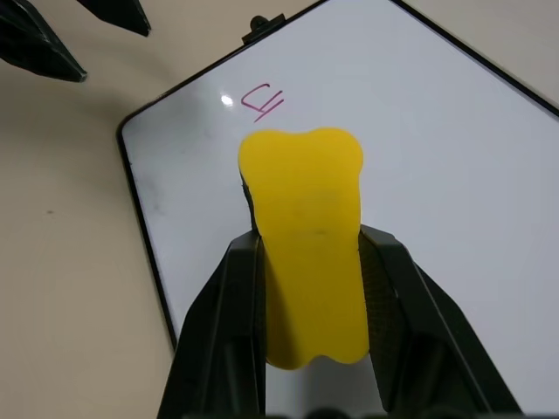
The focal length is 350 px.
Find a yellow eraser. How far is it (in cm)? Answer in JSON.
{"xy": [301, 176], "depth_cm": 9.6}
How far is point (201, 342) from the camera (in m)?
0.062
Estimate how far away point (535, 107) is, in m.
0.161
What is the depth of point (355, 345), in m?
0.089
